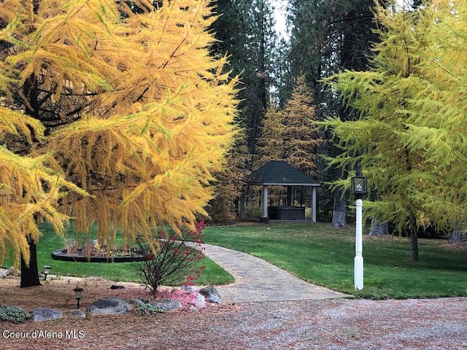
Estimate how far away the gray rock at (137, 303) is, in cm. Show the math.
Edge pixels: (130, 302), (144, 302)
Physical span ≈ 17.1 cm
Span in pixels = 144 − 130 = 14 px
Focal length ≈ 480 px
Depth = focal length × physical span / span in pixels = 480 × 17.1 / 14 = 586.3 cm
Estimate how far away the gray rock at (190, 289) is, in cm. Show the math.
Edge pixels: (181, 288), (197, 289)
Physical span ≈ 24.2 cm
Span in pixels = √((197 − 181)² + (289 − 288)²) = 16 px
Depth = focal length × physical span / span in pixels = 480 × 24.2 / 16 = 726.0 cm
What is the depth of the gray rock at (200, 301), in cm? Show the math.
Edge pixels: (199, 293), (199, 308)
Physical span ≈ 20.4 cm
Span in pixels = 308 − 293 = 15 px
Depth = focal length × physical span / span in pixels = 480 × 20.4 / 15 = 652.8 cm
